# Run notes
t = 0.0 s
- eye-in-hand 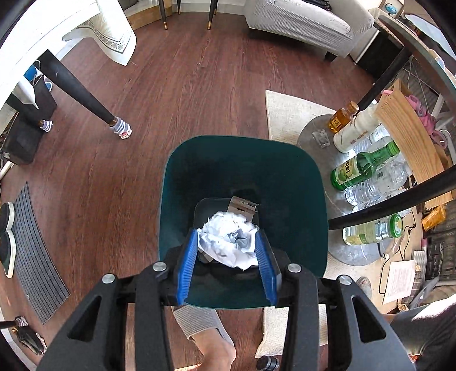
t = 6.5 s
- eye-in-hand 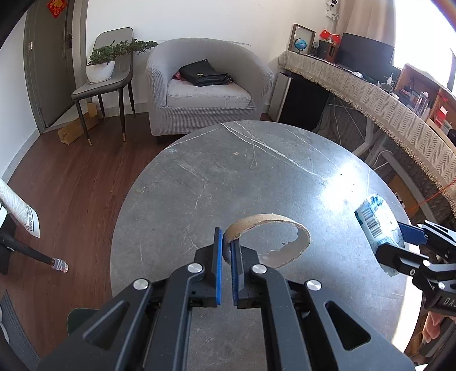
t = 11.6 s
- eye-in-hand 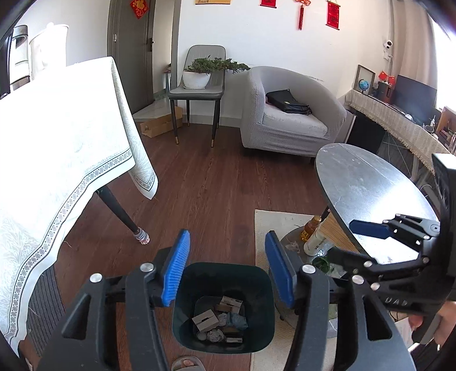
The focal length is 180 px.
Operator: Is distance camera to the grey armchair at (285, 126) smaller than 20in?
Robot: no
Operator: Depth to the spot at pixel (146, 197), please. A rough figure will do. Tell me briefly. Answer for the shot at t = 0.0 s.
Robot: About 19in from the camera.
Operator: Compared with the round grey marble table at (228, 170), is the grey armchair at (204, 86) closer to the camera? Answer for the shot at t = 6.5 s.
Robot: no
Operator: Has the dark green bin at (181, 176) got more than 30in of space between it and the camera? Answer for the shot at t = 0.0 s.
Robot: no
